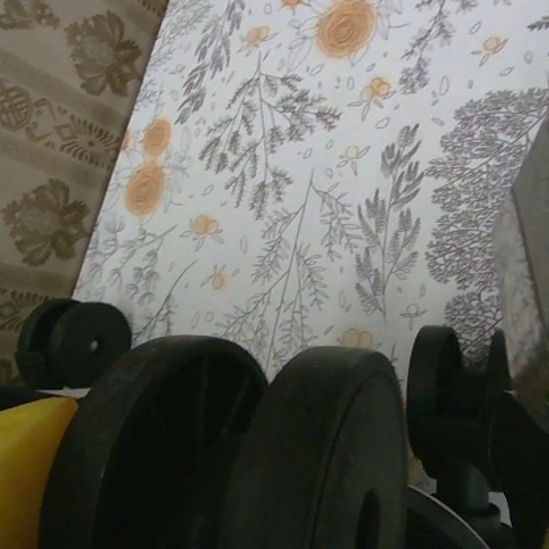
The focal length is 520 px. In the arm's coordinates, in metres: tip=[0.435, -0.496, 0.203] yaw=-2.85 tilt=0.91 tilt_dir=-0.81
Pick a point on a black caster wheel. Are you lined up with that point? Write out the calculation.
Black caster wheel: pixel (135, 415)
Going straight down, the gripper lands at: (452, 412)
Gap right in the picture ≈ -0.010 m
Gap up in the picture ≈ 0.001 m
Picture right, in the arm's axes = (cos(yaw), sin(yaw)) = (cos(-2.85), sin(-2.85)) = (-0.958, -0.287)
Picture up, in the arm's axes = (-sin(yaw), cos(yaw)) = (0.287, -0.958)
Move = gap right * picture right + gap up * picture up = -0.010 * (-0.958, -0.287) + 0.001 * (0.287, -0.958) = (0.010, 0.002) m
Goal = tip + move = (0.435, -0.496) + (0.010, 0.002) = (0.445, -0.494) m
Distance to move = sqrt(0.010^2 + 0.002^2) = 0.010 m
Lined up (within 0.02 m)? 0.010 < 0.02, so yes
